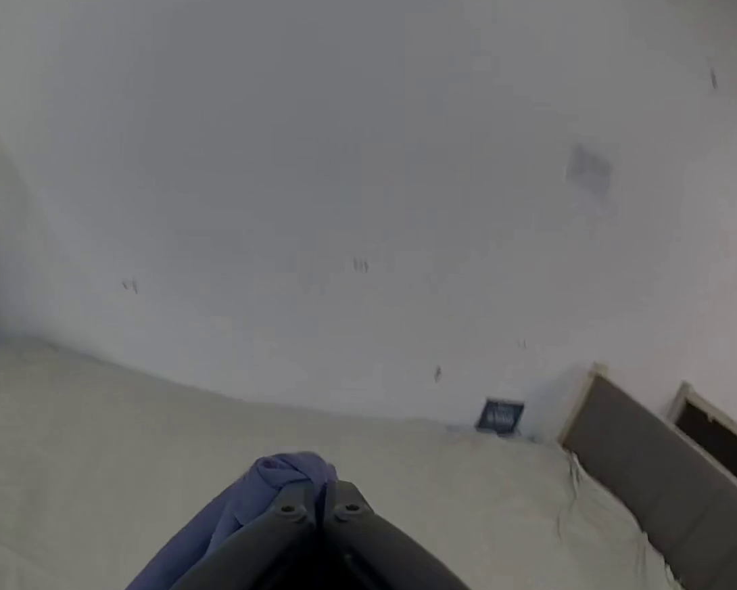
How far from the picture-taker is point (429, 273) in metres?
1.10

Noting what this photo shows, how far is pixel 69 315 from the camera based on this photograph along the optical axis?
932 millimetres

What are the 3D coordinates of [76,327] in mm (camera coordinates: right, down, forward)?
(-895, 89, 945)

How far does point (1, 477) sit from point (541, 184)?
60.82 inches

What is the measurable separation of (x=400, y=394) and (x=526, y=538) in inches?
23.07

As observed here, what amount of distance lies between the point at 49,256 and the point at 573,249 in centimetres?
166.5

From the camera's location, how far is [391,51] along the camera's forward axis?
0.92 m

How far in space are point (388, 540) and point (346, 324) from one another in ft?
3.37

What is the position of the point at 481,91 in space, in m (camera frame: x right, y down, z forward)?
(0.340, -0.587, 0.994)

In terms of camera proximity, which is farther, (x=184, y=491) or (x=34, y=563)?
(x=184, y=491)

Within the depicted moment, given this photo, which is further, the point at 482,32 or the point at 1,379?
the point at 482,32

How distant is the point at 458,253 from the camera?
43.52 inches

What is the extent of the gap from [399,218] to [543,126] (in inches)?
22.00

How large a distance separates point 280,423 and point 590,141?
1.31 meters

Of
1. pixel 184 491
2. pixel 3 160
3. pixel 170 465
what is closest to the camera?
pixel 184 491

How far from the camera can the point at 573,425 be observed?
48.44 inches

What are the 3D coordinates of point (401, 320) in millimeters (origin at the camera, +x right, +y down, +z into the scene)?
(97, 74, 1126)

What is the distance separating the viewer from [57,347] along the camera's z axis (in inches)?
36.25

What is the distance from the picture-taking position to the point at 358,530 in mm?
79

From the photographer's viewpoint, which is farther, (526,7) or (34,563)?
(526,7)

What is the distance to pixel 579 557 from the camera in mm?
693

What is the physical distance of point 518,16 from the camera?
3.108 feet

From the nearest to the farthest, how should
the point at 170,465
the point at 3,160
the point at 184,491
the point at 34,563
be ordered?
the point at 34,563 → the point at 184,491 → the point at 170,465 → the point at 3,160
